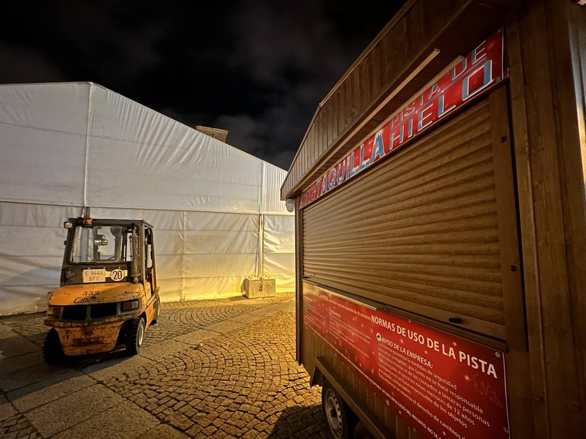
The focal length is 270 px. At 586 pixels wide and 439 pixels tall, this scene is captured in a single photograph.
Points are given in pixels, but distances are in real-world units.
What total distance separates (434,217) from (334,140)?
153cm

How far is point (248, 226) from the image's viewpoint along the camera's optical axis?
12422 millimetres

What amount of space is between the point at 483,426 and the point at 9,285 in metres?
13.2

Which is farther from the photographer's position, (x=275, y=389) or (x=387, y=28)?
(x=275, y=389)

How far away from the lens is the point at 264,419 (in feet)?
11.5

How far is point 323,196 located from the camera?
391 centimetres

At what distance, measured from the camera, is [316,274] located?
420 cm

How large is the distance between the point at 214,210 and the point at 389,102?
34.8 feet

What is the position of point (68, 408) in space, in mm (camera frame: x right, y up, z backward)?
(-3205, -2712, -3898)

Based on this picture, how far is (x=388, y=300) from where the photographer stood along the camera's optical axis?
219 centimetres

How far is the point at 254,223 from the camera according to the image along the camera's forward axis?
41.2 ft

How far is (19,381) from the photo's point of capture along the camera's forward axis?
4.72 m

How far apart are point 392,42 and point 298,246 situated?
3635 millimetres

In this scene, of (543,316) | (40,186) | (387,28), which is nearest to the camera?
(543,316)

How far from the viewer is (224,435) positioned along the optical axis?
10.7 ft

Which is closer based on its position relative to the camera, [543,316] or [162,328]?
[543,316]

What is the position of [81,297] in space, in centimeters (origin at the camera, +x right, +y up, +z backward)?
(-402, -148, -518)

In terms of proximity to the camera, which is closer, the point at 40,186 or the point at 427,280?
the point at 427,280

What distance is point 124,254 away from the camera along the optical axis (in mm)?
7037

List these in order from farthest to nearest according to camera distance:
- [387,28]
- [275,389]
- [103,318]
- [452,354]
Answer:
1. [103,318]
2. [275,389]
3. [387,28]
4. [452,354]

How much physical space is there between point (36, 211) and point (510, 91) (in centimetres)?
1293

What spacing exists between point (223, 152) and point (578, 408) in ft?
42.0

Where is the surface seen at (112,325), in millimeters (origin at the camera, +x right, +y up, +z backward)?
(-3503, -2055, -5277)
